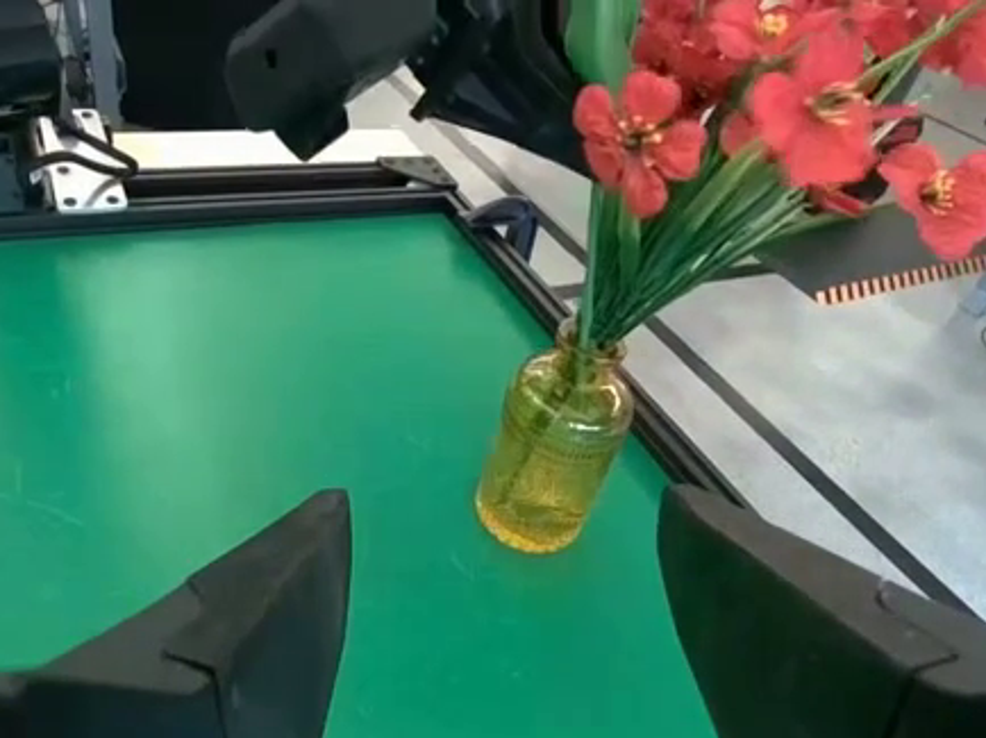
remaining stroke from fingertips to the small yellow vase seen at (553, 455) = 0.248 m
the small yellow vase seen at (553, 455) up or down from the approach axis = down
